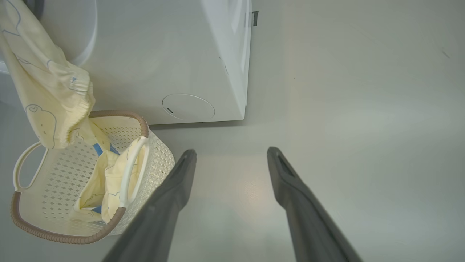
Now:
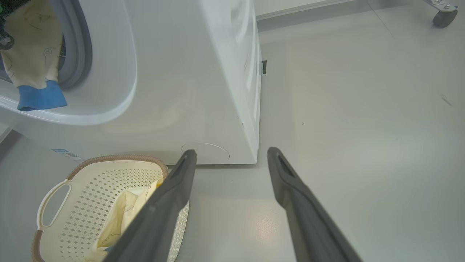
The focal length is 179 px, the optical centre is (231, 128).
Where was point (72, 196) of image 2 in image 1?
[50, 158]
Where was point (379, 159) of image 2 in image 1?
[371, 113]
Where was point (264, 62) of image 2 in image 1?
[255, 12]
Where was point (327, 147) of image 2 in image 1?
[318, 102]
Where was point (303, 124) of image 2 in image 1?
[295, 79]
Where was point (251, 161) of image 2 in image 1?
[238, 117]
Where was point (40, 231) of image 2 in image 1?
[18, 193]
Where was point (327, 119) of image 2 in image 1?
[321, 73]
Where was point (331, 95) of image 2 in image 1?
[326, 48]
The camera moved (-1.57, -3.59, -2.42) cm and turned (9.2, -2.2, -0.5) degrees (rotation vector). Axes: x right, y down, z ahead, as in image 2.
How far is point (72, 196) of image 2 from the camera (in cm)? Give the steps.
In image 1: (50, 158)
Lens distortion: too large to triangulate
Depth ~ 39.8 cm
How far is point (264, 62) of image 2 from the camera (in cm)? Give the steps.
In image 1: (255, 12)
Lens distortion: small
Without the rotation = (255, 12) rotated by (-9.2, 2.2, 0.5) degrees = (261, 49)
Disparity in y = 49 - 62 = -13 px
Pixels from centre = 49 - 128 = -79 px
Depth = (focal length * move down - pixels from centre * move ahead) / disparity = (179 * (-3.59) - (-79) * (-2.42)) / (-13) = (-642.61 - 191.18) / (-13) = -833.79 / (-13) = 64.1 cm
